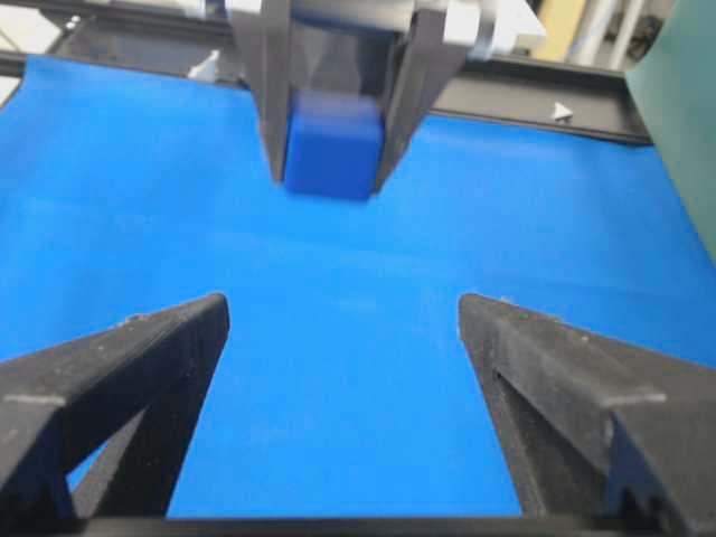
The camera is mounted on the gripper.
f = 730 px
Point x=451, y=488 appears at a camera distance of 44.9 cm.
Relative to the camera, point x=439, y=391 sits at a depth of 50.7 cm.
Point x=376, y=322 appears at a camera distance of 54.8 cm.
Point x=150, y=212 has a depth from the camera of 60.1 cm.
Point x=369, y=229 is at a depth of 63.0 cm.
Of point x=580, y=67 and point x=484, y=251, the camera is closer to point x=484, y=251.
